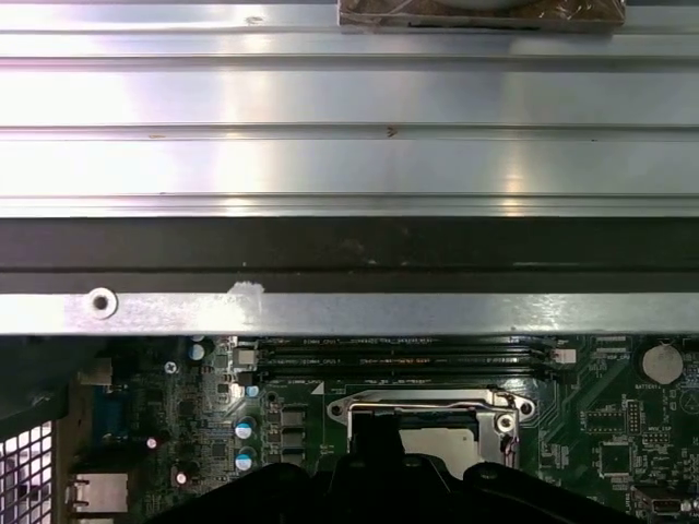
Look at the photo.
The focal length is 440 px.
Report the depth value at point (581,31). 245 mm.
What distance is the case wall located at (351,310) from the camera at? 68 mm.
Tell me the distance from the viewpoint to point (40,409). 170 mm.
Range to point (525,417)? 214 mm.
